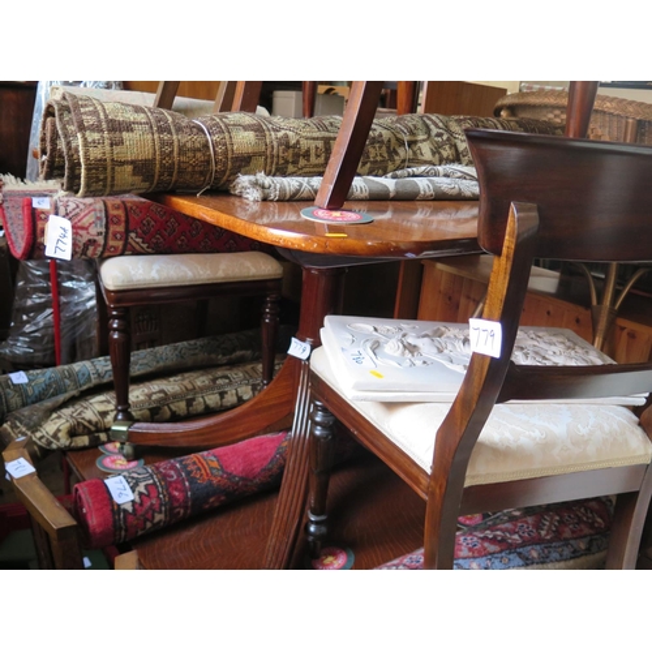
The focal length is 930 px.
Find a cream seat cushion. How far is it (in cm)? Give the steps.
Location: (187, 269)
Edges: (99, 273), (281, 265)
Span in pixels = √((281 − 99)² + (273 − 265)²) = 182 px
Physical span ≈ 47.8 cm
Distance from the camera = focal length × physical span ÷ span in pixels = 930 × 47.8 ÷ 182 = 244.3 cm
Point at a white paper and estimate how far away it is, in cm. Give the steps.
Location: (59, 237)
Edges: (56, 215), (61, 258)
Span in pixels = √((61 − 56)² + (258 − 215)²) = 43 px
Physical span ≈ 10.2 cm
Distance from the camera = focal length × physical span ÷ span in pixels = 930 × 10.2 ÷ 43 = 220.6 cm
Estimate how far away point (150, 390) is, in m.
2.671
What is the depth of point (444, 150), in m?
2.066
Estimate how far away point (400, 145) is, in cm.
202.4
